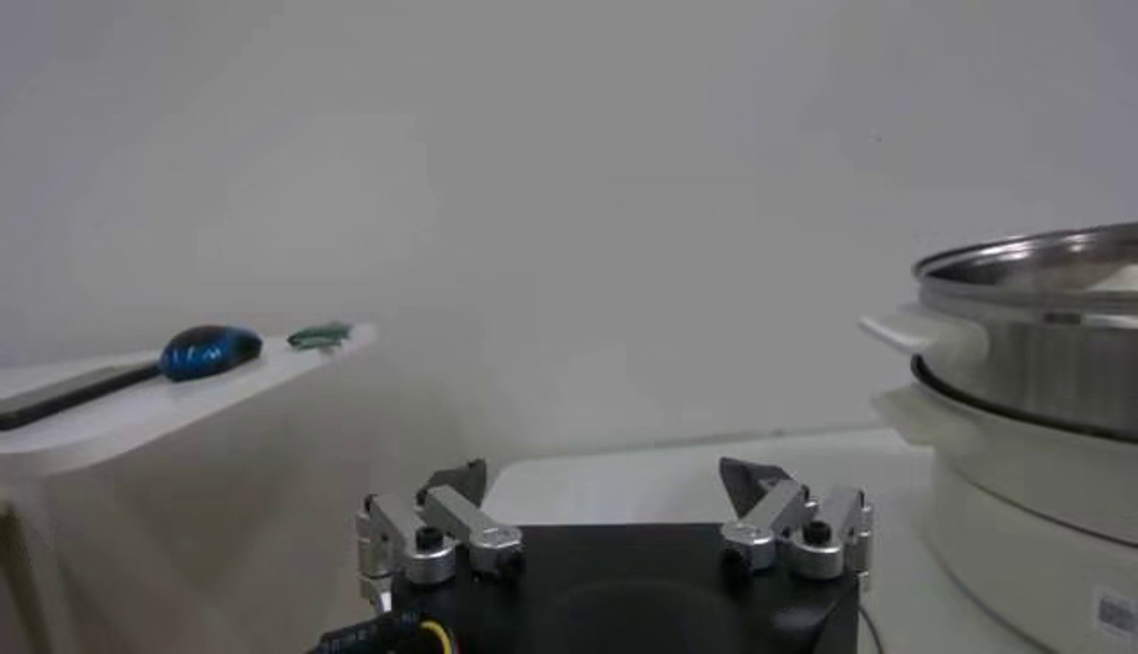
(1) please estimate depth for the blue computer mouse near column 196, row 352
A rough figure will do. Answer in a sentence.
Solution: The z-distance from the camera to the blue computer mouse near column 196, row 352 is 18in.
